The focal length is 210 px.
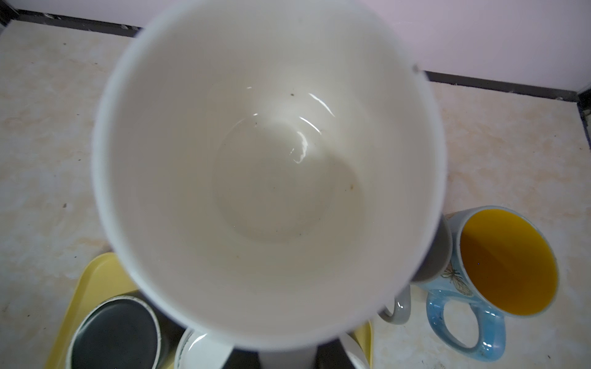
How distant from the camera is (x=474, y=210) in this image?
19.2 cm

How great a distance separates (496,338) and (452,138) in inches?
10.58

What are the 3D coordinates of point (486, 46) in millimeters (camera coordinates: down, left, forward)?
(-206, -342, 353)

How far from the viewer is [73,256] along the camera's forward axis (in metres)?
0.291

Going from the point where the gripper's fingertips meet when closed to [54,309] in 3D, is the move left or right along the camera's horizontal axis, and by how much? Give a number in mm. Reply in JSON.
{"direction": "left", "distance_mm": 305}

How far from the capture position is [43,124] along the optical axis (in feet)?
1.167

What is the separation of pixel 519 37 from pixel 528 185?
0.224m

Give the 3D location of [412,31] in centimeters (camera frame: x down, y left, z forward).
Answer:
(-23.1, -21.6, 35.5)

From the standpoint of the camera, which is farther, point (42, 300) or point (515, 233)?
point (42, 300)

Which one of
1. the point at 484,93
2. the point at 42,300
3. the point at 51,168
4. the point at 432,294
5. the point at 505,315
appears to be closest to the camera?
the point at 505,315

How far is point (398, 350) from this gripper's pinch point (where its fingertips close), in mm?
263

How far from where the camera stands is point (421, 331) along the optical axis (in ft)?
0.860

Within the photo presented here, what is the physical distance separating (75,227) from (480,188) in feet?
1.996

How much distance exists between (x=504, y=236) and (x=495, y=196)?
0.456 feet

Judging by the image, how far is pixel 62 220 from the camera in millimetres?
306

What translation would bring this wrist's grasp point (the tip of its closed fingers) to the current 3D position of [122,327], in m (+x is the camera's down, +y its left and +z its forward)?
(0.076, 0.143, 0.087)

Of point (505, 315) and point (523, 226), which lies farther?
point (523, 226)

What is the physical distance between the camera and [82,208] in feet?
1.021

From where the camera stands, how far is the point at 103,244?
0.296 metres

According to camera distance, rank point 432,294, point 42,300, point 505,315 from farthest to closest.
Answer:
point 42,300 > point 432,294 > point 505,315

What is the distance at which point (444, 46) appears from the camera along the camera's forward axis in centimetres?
36.5

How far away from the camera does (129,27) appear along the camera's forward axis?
0.435 metres

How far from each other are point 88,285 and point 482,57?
27.83 inches

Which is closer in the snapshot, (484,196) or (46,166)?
(484,196)

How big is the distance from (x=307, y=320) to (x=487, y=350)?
0.739 ft

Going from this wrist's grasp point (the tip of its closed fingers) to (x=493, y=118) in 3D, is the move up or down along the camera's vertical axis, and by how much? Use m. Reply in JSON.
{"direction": "up", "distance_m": 0.141}

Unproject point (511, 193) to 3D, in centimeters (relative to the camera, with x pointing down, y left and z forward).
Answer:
(2.6, -34.1, 31.3)
